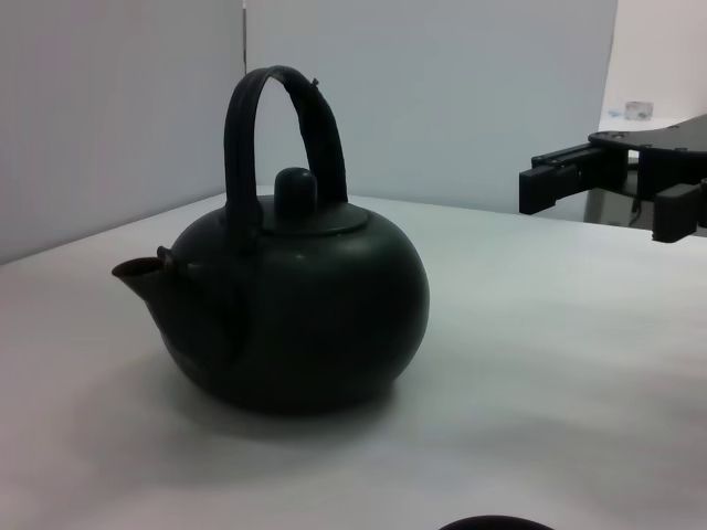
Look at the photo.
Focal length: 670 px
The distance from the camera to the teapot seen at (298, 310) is 27.7 centimetres.
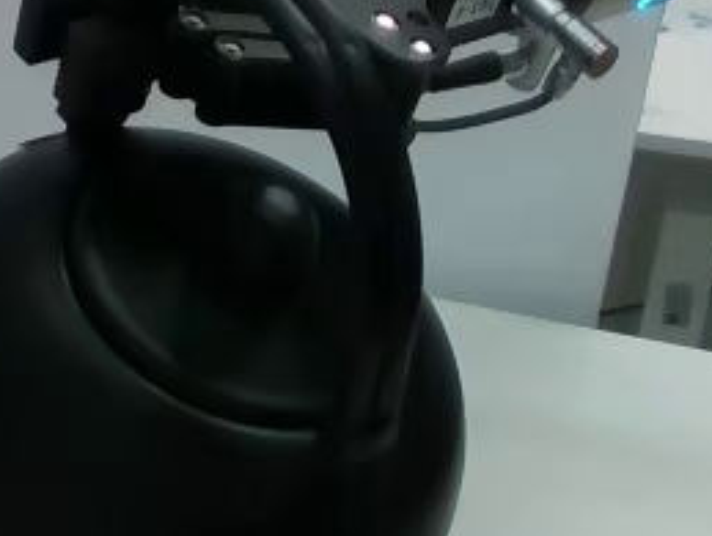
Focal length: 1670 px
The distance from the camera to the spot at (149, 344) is 31.3 centimetres.
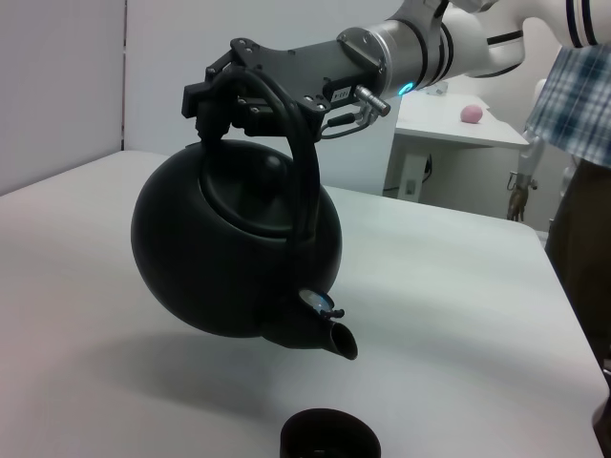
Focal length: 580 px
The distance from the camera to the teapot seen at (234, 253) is 31.4 centimetres.
